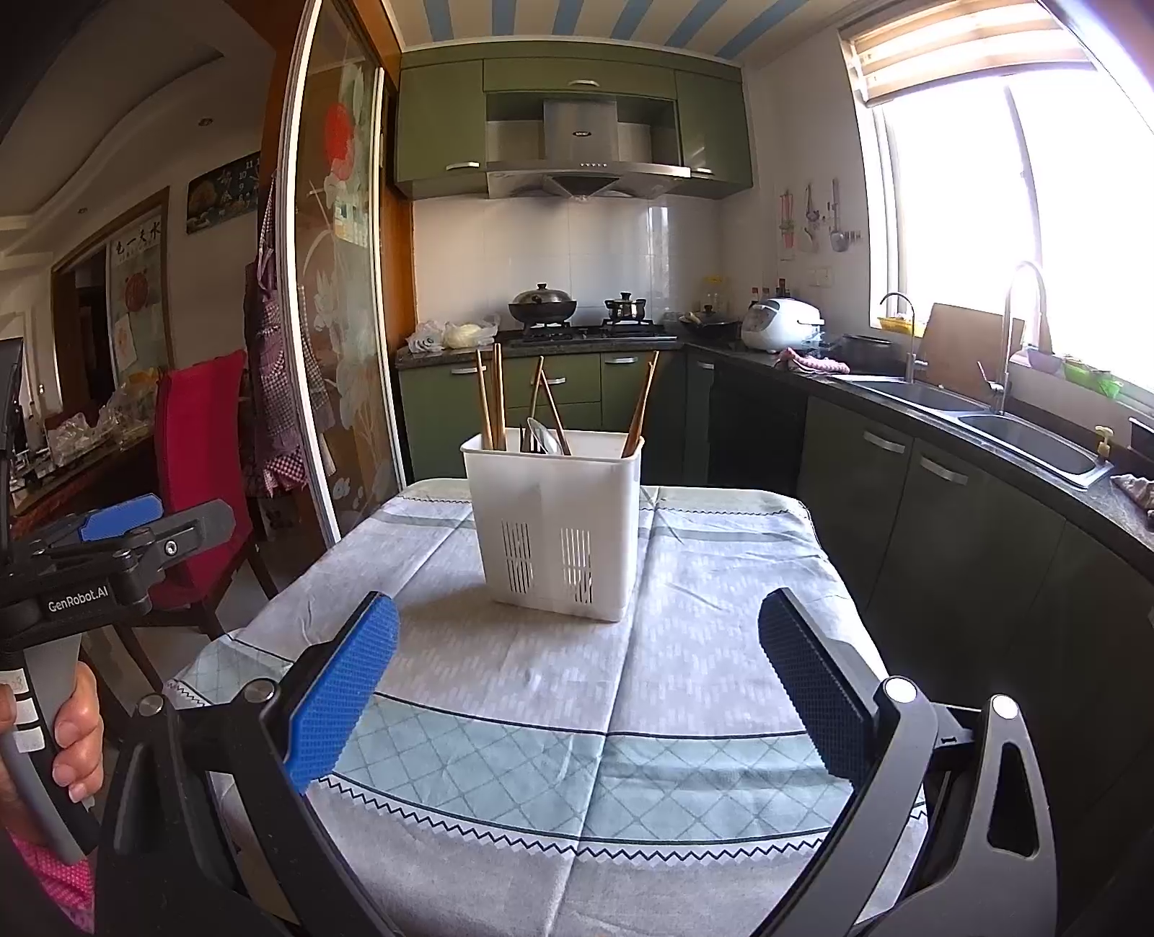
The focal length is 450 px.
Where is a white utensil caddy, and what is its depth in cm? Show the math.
Location: (555, 519)
Edges: (474, 522), (637, 528)
Span in the image = sqrt((637 - 474)^2 + (528 - 522)^2) = 163 px
Real span: about 13.9 cm
Depth = focal length * real span / span in the image = 450 * 13.9 / 163 = 38.4 cm
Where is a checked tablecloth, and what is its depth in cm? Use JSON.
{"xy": [504, 721], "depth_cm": 28.2}
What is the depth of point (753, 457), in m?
1.428
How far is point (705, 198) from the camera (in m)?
2.119
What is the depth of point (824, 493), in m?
1.054
